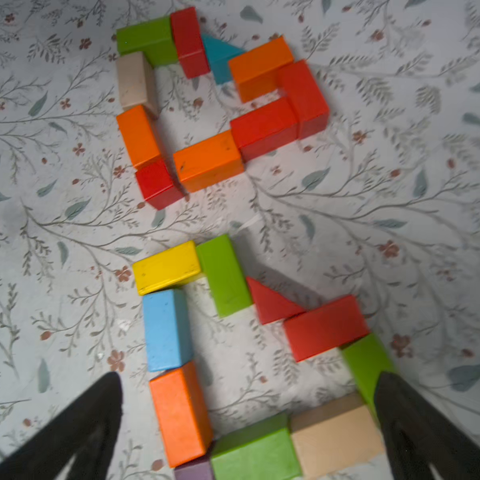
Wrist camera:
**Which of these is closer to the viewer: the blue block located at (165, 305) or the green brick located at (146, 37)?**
blue block

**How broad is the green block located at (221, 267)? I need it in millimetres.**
29

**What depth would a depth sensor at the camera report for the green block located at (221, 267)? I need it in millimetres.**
227

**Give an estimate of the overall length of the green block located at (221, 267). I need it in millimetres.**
60

